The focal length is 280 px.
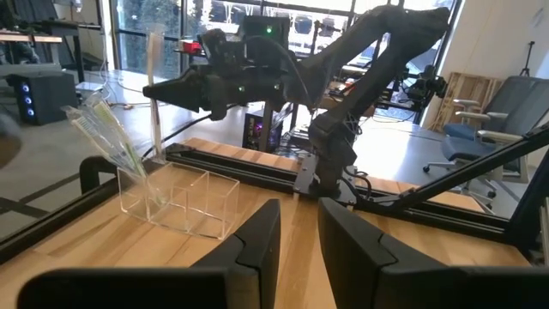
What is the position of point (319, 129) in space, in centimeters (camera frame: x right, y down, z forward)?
(8.1, -5.2, 52.3)

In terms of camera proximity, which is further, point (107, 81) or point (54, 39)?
point (107, 81)

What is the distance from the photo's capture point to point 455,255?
1.515ft

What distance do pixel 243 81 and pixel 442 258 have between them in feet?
1.403

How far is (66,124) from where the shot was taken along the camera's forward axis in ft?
9.573

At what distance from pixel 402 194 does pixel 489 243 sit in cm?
17.4

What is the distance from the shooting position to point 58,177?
6.576 feet

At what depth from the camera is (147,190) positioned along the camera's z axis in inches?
16.89

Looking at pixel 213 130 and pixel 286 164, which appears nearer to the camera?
pixel 286 164

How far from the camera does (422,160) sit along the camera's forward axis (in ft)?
10.738

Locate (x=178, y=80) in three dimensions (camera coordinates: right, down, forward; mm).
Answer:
(-139, -109, 394)

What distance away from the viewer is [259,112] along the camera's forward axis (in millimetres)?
2420

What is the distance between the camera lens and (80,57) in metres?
3.580

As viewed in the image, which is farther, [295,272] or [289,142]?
[289,142]

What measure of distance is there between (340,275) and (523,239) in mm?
610

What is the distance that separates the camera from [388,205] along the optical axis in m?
0.541

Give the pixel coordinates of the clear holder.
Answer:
[178, 200]

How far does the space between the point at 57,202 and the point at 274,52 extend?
196.0 centimetres
